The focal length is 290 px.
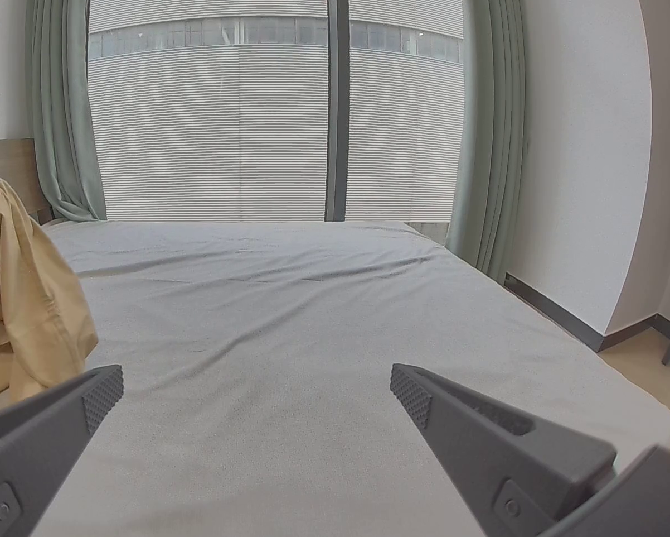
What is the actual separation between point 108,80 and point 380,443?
181.7 centimetres

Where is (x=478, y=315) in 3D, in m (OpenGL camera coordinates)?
(0.373, -0.125, -0.744)

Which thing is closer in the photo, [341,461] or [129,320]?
[341,461]

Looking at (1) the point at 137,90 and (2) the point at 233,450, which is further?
(1) the point at 137,90

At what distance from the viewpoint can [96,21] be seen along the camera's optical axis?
0.82 m

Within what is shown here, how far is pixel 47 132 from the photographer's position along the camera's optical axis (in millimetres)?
834

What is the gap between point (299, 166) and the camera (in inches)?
58.79

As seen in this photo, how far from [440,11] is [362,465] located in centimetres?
199.1

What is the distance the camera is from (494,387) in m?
0.51

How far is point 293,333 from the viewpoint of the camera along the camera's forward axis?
0.61 meters

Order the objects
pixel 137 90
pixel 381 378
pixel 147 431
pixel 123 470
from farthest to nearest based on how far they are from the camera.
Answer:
pixel 137 90, pixel 381 378, pixel 147 431, pixel 123 470

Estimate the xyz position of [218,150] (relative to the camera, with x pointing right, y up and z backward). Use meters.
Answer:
(-0.590, 0.613, -1.332)

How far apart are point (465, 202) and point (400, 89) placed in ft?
2.29

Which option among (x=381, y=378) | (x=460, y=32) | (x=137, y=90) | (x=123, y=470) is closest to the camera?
(x=123, y=470)

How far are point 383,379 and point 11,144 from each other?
67.89 inches

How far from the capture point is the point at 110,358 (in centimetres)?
43.2

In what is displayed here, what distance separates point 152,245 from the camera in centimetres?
95.7

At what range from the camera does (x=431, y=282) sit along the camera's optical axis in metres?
0.92

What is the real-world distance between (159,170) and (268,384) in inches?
52.87

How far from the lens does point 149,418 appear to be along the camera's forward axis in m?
0.36

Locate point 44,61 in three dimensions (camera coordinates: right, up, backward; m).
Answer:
(-1.352, 0.980, -0.689)

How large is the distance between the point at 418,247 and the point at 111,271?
1.15m

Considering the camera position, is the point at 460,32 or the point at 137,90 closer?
the point at 137,90
